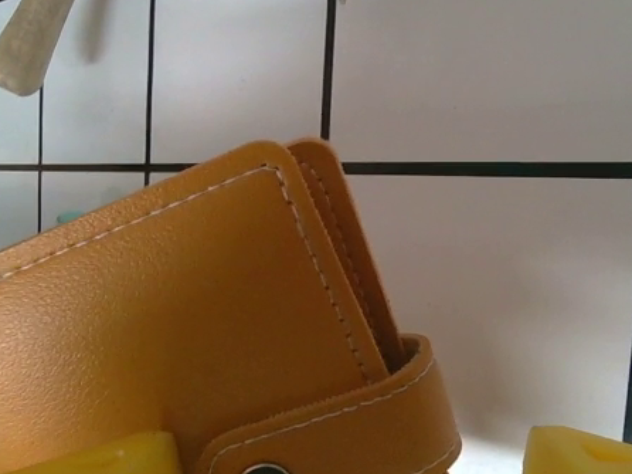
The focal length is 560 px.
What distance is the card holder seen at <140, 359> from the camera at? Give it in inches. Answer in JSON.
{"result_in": 3.3}

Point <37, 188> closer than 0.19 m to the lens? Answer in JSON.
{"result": false}

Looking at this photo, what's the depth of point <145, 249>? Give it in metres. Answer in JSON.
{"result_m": 0.081}

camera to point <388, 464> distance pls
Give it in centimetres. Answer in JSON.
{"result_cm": 7.8}

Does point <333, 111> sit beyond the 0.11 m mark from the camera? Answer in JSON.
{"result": true}

